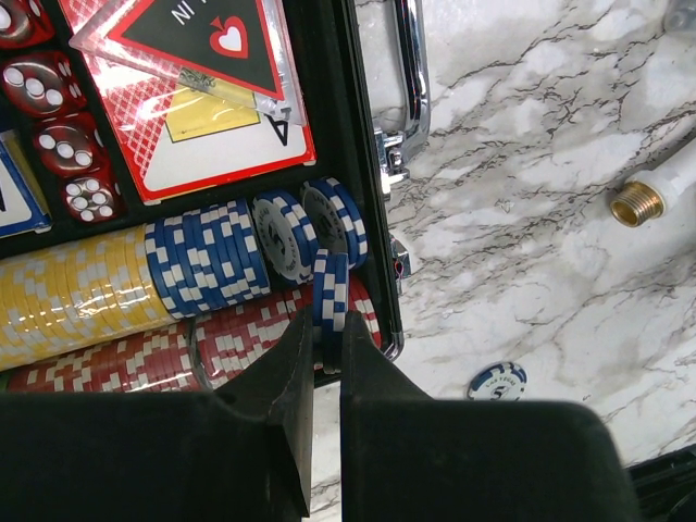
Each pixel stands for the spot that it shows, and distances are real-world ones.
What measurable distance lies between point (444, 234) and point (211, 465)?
20.2 centimetres

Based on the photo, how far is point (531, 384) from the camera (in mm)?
295

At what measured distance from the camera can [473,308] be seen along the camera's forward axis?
252 millimetres

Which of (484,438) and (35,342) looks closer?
(484,438)

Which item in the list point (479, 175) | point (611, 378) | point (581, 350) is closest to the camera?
point (479, 175)

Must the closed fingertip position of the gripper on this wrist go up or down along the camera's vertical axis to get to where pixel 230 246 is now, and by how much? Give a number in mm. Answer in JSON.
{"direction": "up", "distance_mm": 26}

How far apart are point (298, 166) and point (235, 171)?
0.079 feet

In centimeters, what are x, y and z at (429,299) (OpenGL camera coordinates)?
(4.4, -1.9, -24.1)

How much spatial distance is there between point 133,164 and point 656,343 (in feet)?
1.170

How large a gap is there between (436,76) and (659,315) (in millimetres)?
244

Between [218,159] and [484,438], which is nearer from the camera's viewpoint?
[484,438]

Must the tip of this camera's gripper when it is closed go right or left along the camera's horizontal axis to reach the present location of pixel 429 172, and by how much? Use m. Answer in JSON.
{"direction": "right", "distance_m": 0.044}

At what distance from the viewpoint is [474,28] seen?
0.606 feet

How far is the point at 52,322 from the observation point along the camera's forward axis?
0.143 metres

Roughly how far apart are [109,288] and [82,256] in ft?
0.052

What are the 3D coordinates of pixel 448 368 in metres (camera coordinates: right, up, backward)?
(0.062, -0.064, -0.268)

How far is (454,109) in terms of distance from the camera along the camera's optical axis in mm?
198

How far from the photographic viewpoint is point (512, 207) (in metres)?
0.229

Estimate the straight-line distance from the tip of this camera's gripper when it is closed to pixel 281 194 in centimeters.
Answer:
5.2

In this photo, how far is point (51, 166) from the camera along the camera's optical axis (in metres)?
0.142

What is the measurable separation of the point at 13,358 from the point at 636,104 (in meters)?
0.303

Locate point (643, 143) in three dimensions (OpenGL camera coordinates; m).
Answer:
(0.162, 0.068, -0.233)

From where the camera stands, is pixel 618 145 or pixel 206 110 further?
pixel 618 145

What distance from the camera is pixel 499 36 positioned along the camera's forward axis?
0.619 ft

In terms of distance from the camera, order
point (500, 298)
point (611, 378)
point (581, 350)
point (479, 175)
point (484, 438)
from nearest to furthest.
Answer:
point (484, 438) < point (479, 175) < point (500, 298) < point (581, 350) < point (611, 378)

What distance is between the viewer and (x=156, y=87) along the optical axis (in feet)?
0.457

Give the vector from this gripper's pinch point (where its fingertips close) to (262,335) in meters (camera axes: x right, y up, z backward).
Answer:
(-0.029, -0.009, -0.022)
